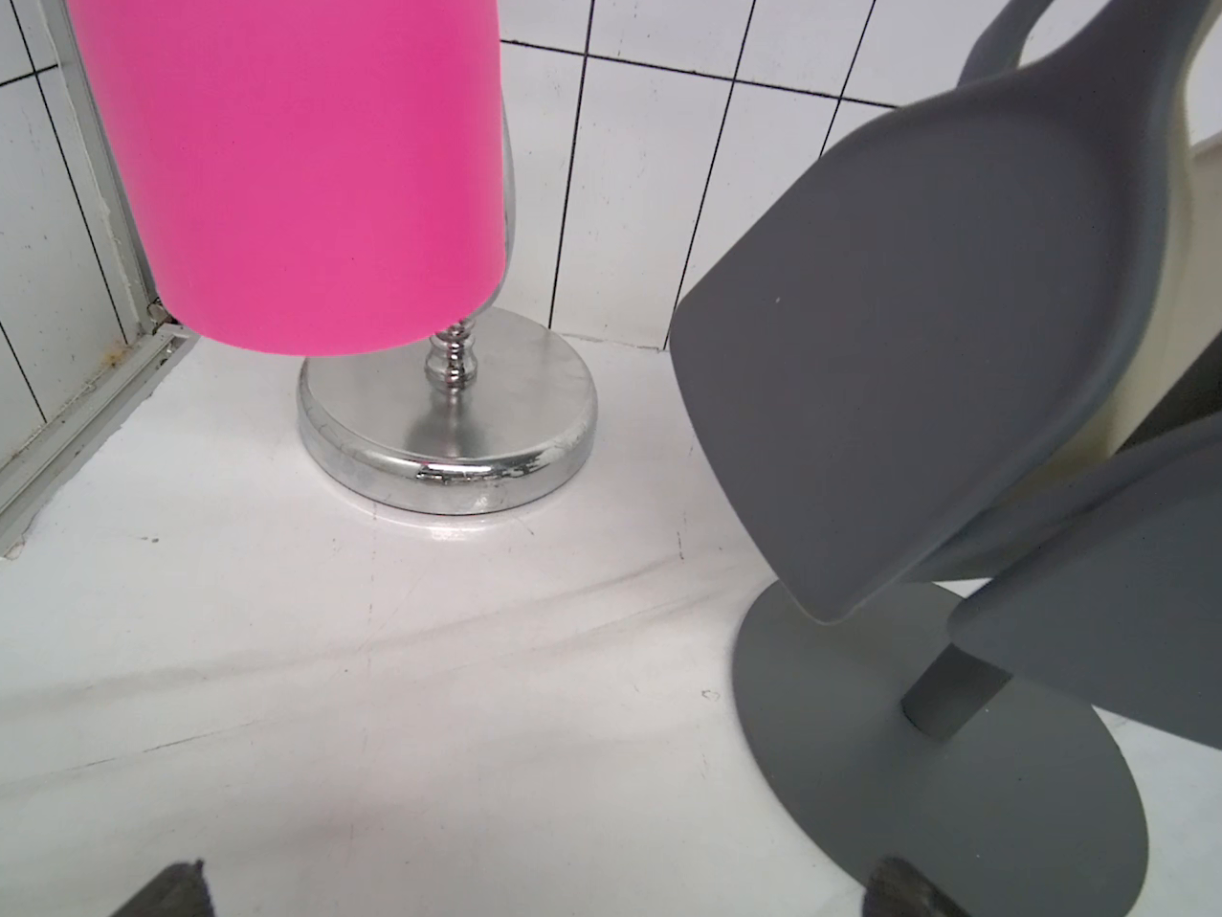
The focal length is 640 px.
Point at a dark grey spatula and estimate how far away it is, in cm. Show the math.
Pixel: (911, 329)
Endpoints: (897, 110), (1114, 381)
Apparent span = √((1114 - 897)² + (381 - 110)²) = 347 px
Physical span ≈ 6.6 cm
Distance = focal length · physical span / apparent span = 640 · 6.6 / 347 = 12.2 cm
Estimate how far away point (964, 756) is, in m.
0.215
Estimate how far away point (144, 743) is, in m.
0.191
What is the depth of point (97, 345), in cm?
37.2
